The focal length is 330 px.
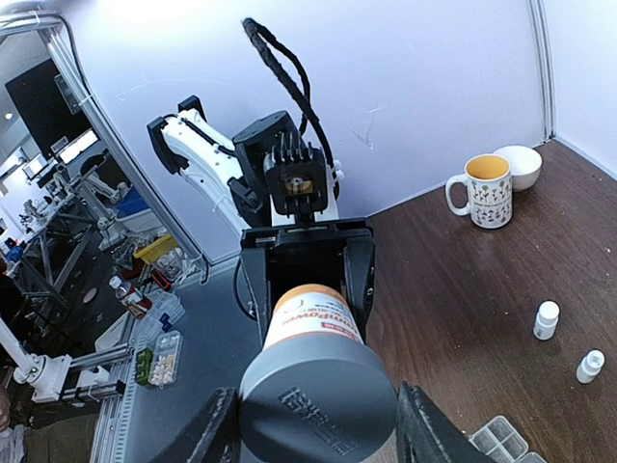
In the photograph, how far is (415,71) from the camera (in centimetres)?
62.8

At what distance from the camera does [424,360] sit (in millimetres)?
442

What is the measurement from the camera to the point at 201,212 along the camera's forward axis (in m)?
0.761

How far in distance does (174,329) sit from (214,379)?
0.215m

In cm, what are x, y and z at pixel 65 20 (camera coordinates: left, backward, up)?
(51.9, -44.7, 43.5)

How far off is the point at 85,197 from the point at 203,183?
96.4cm

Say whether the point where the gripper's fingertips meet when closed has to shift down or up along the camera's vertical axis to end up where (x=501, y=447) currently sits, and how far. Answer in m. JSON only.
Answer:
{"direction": "down", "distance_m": 0.213}

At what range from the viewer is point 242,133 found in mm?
296

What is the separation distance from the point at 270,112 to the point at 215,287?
0.432 meters

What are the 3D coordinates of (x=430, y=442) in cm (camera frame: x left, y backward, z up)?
(-2.7, -6.1, -4.9)

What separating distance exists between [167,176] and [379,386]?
2.376ft

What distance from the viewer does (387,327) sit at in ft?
1.683

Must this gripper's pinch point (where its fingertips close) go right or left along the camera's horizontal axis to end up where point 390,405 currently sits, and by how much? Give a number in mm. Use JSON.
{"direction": "right", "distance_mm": 22}

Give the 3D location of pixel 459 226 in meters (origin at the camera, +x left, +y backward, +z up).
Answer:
(-0.293, -0.612, 0.006)

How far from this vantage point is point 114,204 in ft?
3.724

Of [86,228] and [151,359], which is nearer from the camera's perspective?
[151,359]

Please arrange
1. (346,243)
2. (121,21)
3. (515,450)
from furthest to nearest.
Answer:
(121,21)
(515,450)
(346,243)

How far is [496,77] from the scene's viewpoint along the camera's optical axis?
2.109 ft

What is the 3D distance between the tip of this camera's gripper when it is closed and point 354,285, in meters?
0.117

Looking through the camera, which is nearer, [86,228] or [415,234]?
[415,234]

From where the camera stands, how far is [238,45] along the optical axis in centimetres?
55.8

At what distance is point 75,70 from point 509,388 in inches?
37.39

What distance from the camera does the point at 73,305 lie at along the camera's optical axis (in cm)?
278.9

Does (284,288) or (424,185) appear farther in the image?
(424,185)

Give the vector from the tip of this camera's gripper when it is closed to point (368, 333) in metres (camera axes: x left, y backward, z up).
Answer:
(-0.090, -0.427, -0.118)

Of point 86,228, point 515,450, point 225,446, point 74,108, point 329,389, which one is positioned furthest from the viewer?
point 86,228

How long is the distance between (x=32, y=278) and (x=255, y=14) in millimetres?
3440
